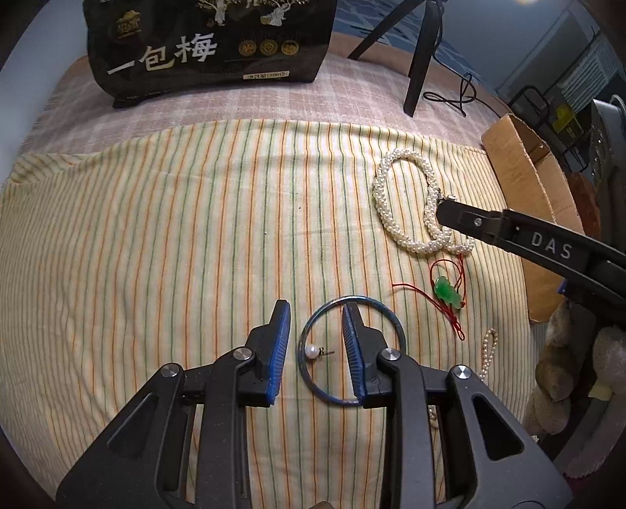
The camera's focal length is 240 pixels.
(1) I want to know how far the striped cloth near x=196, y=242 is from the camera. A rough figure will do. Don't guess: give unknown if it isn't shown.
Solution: 137 millimetres
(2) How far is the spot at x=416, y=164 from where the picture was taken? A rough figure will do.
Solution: 200 millimetres
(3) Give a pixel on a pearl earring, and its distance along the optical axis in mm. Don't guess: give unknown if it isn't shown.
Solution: x=313, y=351, 131 millimetres
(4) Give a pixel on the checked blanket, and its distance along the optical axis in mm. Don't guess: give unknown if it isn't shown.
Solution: x=352, y=94, 222 millimetres
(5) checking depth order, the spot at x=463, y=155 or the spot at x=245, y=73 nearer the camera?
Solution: The spot at x=245, y=73
